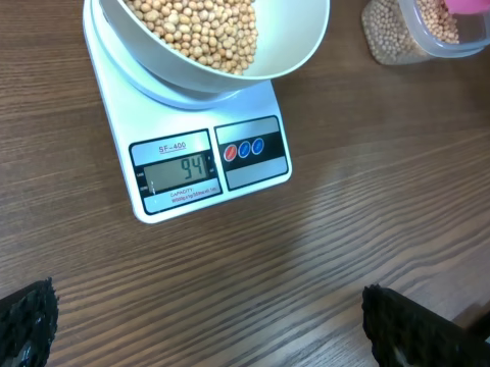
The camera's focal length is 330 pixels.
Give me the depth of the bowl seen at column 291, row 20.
I'd say 26 centimetres.

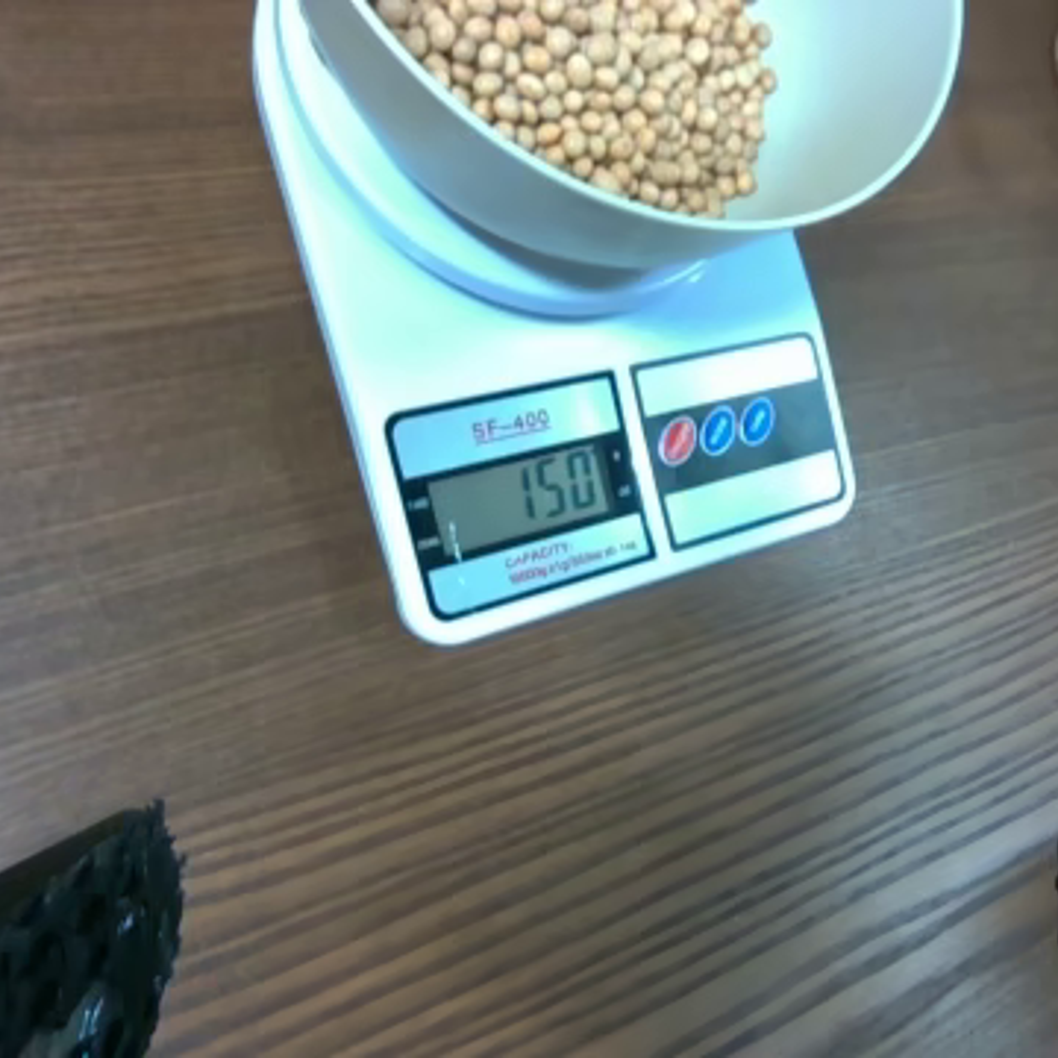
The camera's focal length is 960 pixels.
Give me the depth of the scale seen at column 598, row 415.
I'd say 27 centimetres.

